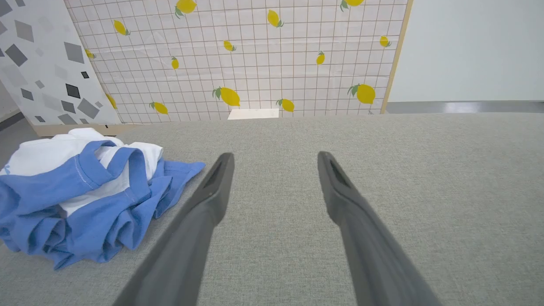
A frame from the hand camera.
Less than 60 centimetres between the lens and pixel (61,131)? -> No.
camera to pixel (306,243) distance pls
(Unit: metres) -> 0.223 metres.
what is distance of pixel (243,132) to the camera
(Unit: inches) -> 15.9 inches.
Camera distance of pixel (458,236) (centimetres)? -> 22.0 centimetres.
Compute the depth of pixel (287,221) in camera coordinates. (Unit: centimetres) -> 24.4 centimetres.
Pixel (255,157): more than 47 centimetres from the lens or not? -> No.
